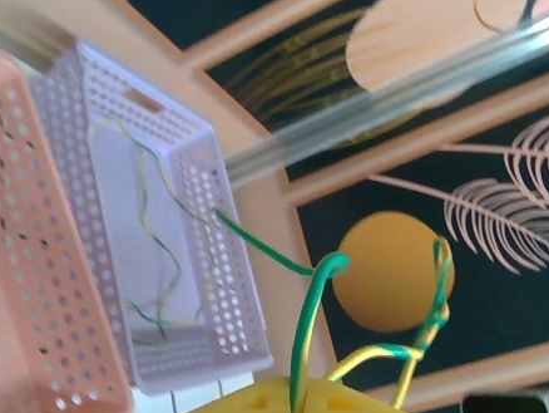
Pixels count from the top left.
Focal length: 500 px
Question: I'd like the distance from the camera to the point at (x=255, y=52). Reply in plain English.
Answer: It's 25.4 inches away.

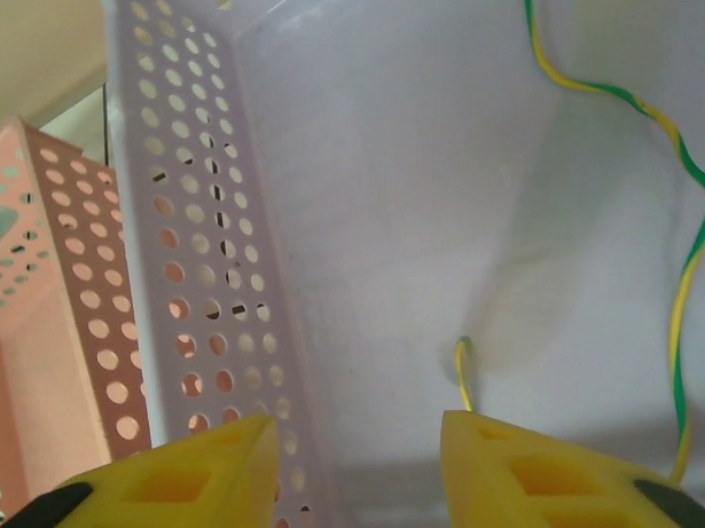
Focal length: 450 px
Question: I'd like the distance from the camera to the point at (x=421, y=273). Reply in plain English.
Answer: It's 7.7 inches away.

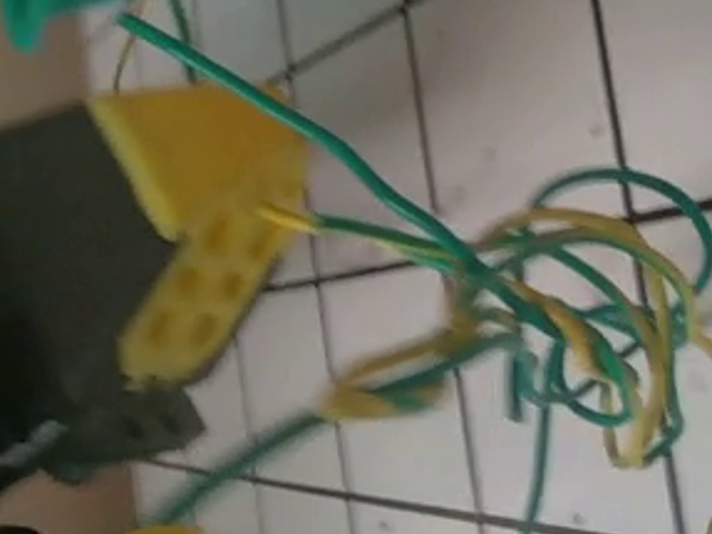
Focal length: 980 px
Question: I'd like the distance from the camera to the point at (x=353, y=520). Reply in plain English.
Answer: It's 18.0 inches away.

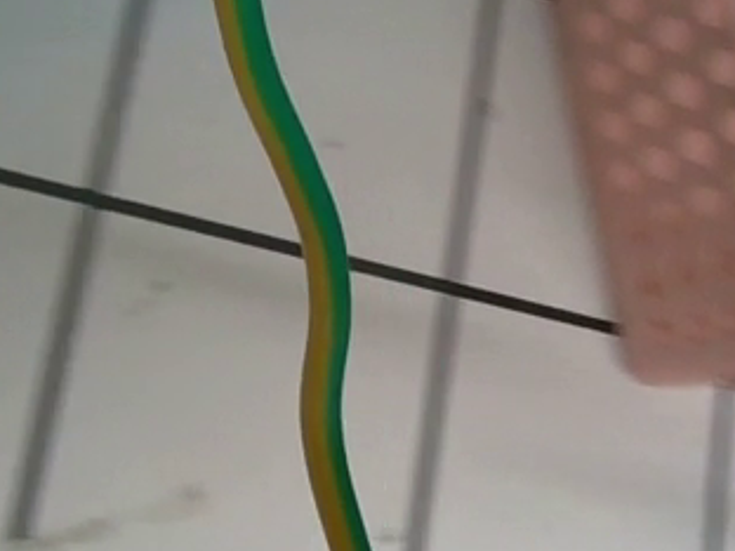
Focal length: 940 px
Question: I'd like the distance from the camera to the point at (x=731, y=349). Reply in plain English.
Answer: It's 9.0 inches away.

